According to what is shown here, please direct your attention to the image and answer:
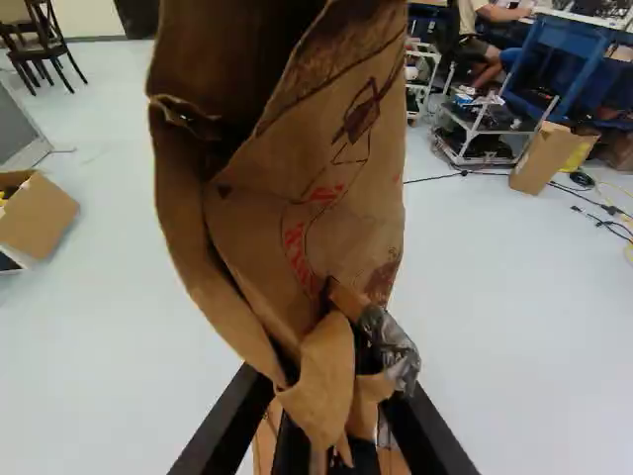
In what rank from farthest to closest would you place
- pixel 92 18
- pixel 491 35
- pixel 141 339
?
pixel 92 18, pixel 491 35, pixel 141 339

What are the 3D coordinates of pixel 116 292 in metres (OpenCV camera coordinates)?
(-0.965, 0.206, 1.089)

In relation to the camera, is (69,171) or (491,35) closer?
(69,171)

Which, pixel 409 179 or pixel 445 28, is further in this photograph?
pixel 445 28

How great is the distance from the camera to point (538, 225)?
1.550 m

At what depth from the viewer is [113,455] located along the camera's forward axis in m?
0.718

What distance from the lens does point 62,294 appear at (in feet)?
3.491

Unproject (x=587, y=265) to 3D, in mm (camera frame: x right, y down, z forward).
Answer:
(1542, 102, 1336)

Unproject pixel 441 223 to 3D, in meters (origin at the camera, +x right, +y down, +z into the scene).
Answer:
(0.753, -0.160, 1.505)

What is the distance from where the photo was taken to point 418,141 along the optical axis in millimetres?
2278

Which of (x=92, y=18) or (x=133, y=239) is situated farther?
(x=92, y=18)

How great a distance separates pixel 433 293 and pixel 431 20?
4.023m

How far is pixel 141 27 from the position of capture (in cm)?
490.3

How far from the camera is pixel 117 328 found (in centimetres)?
98.3

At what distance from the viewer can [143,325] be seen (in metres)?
0.997

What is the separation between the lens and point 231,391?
100 mm

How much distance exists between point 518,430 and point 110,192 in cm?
246.7

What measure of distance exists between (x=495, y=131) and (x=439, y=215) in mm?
855

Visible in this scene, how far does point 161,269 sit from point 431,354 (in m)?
1.320

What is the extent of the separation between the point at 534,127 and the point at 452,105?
640mm

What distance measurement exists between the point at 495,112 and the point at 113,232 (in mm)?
2753

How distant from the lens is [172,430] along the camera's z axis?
2.535 feet

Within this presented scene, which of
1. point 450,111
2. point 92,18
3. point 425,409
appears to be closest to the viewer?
point 425,409
